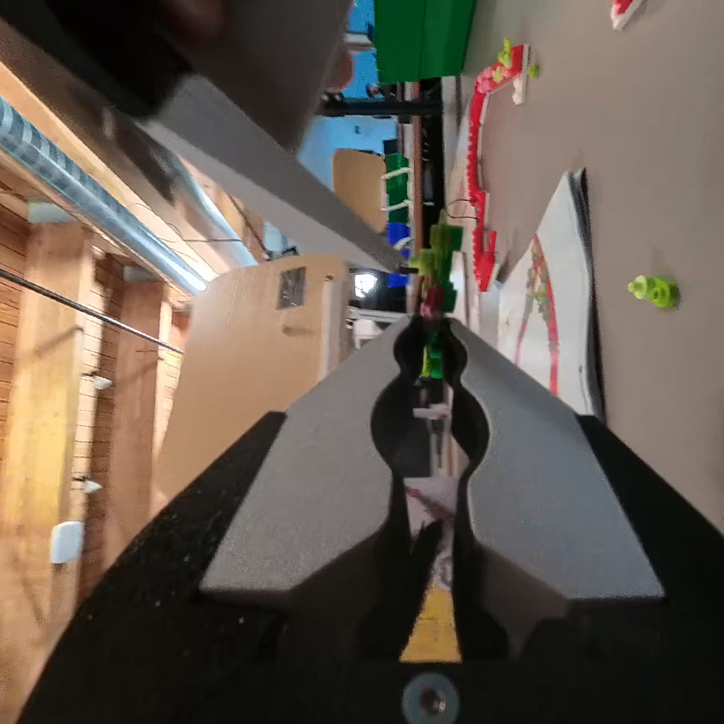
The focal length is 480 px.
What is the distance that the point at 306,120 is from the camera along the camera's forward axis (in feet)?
0.37

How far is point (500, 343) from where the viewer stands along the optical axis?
0.36 metres

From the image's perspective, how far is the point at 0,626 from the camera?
3.34m

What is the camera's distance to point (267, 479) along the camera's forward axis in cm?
8.3

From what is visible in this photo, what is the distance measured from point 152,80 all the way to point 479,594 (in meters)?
0.11

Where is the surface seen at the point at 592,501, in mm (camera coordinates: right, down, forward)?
(37, 22, 72)

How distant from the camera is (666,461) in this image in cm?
14.5

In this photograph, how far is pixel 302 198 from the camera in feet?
0.37

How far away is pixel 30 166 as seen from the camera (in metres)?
2.73

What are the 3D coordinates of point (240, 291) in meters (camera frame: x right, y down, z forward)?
(-0.165, -0.100, 0.725)

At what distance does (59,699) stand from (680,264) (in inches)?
6.65

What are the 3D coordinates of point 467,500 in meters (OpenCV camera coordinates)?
(0.018, 0.022, 0.075)

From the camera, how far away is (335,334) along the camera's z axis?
605 mm

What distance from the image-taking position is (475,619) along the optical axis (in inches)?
9.36
